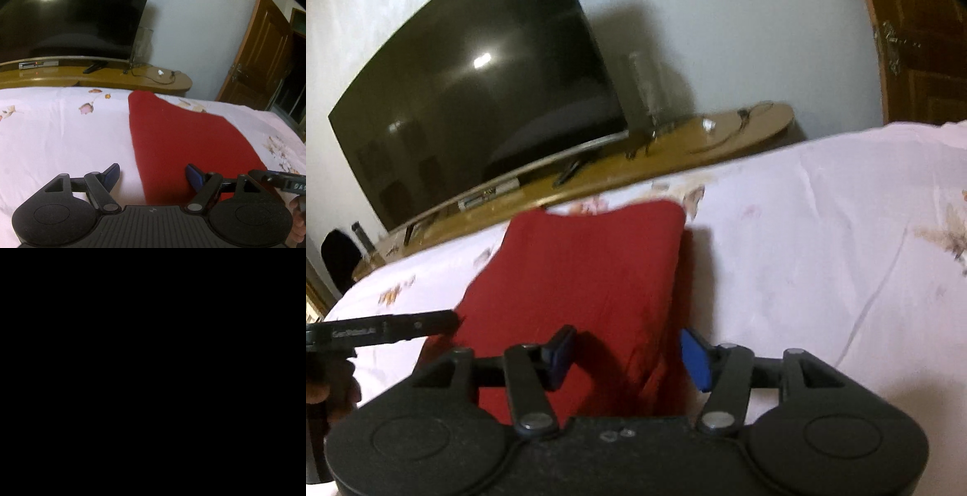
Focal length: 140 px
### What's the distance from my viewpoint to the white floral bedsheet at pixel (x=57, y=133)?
Approximately 20.4 centimetres.

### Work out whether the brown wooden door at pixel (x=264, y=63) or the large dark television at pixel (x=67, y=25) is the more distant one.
Probably the brown wooden door.

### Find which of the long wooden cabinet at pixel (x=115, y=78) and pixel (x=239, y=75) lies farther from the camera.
That would be pixel (x=239, y=75).

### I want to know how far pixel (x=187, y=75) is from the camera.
Somewhere near 114.8 centimetres.

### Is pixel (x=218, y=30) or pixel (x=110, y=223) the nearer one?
Pixel (x=110, y=223) is the nearer one.

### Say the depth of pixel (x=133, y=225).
4.9 centimetres, roughly.

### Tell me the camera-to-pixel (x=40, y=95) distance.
Estimated at 26.2 centimetres.

